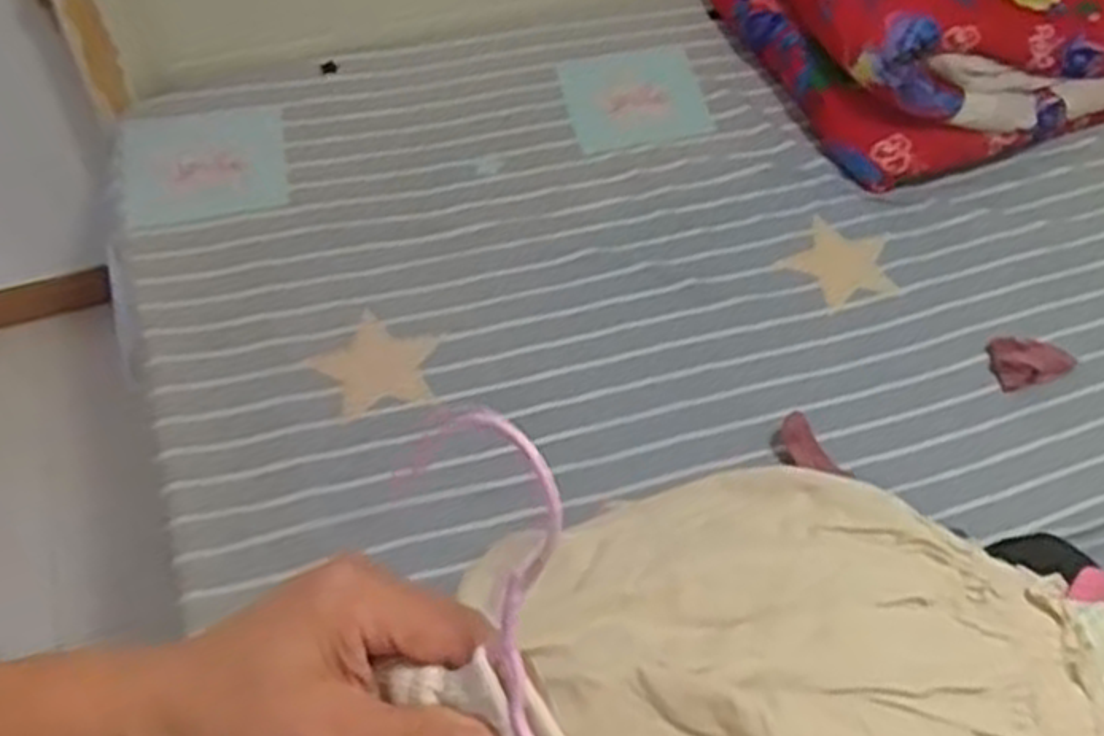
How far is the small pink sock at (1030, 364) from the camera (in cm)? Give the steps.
Opposite edges: (990, 372), (1069, 352)
Physical size ≈ 9.8 cm
Size in the image = √((1069 - 990)² + (372 - 352)²) = 81 px
Focal length ≈ 1150 px
Distance = focal length · physical size / size in the image = 1150 · 9.8 / 81 = 139.1 cm
